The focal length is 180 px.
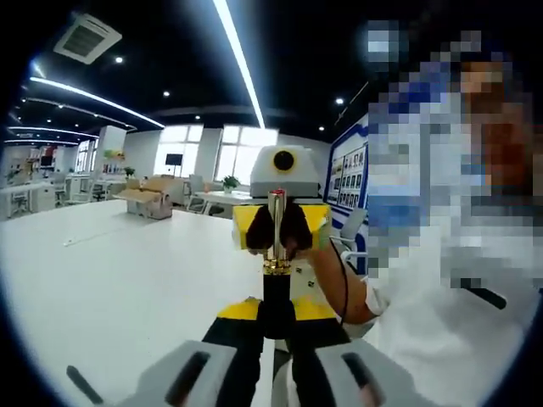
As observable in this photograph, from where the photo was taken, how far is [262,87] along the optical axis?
2853 millimetres

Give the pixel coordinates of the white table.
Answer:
(110,297)

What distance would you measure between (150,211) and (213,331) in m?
0.811

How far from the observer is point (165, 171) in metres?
4.593

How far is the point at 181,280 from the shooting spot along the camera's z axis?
316 millimetres

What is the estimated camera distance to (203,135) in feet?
14.982

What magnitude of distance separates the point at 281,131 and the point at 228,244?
15.646 ft

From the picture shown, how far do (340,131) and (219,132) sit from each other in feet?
10.960

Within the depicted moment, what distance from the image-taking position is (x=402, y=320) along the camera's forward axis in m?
0.209

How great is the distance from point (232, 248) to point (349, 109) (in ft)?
12.581

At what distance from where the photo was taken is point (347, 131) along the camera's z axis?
3.626 metres

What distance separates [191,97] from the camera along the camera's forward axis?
3.154 metres

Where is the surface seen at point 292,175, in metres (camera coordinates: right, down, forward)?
(0.019, -0.044, 0.205)

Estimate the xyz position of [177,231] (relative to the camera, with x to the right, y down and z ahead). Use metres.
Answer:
(-0.373, 0.065, 0.609)

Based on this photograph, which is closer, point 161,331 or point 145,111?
point 161,331

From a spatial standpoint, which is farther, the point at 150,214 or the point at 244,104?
the point at 244,104

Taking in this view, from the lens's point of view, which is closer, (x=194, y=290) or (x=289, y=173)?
(x=289, y=173)

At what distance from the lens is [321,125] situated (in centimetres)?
412.9

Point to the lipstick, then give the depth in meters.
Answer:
[276, 254], 0.095 meters
